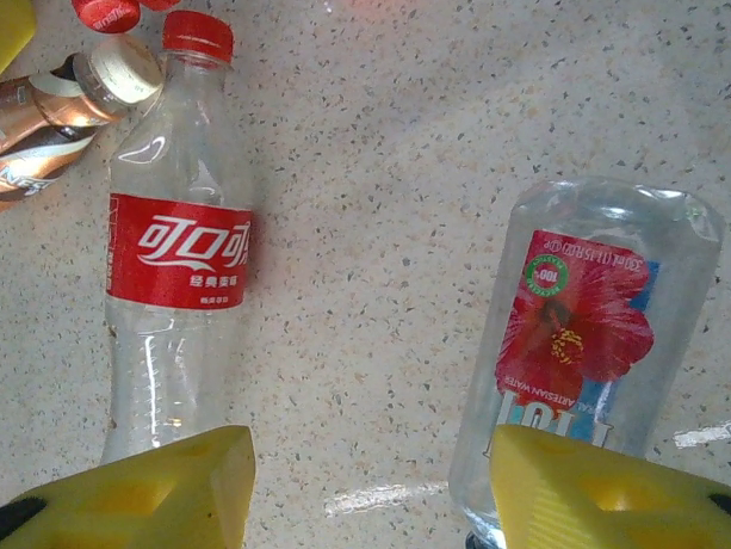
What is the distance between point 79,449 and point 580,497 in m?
0.34

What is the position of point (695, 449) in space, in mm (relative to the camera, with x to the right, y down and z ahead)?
(124, 65, 173)

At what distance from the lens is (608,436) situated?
5.33 inches

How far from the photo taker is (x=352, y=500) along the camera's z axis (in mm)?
232

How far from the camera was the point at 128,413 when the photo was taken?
0.723ft

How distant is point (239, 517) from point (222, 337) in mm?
157

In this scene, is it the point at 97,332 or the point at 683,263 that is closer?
the point at 683,263

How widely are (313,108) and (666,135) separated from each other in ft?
0.49

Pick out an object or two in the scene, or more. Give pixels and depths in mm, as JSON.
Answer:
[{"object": "flower-label bottle", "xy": [583, 329], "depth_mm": 136}, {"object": "red-label bottle", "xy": [178, 270], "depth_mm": 198}]

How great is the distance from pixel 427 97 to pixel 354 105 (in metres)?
0.04

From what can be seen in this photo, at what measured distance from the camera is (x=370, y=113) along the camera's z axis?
0.21 metres

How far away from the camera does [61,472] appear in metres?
0.32

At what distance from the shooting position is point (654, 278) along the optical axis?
0.13m

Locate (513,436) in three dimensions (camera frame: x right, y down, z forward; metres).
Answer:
(0.026, 0.029, 0.082)

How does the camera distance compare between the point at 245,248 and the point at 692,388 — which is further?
the point at 245,248

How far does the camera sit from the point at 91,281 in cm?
29.5

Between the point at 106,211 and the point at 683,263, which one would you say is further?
the point at 106,211

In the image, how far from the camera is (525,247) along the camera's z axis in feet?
0.48
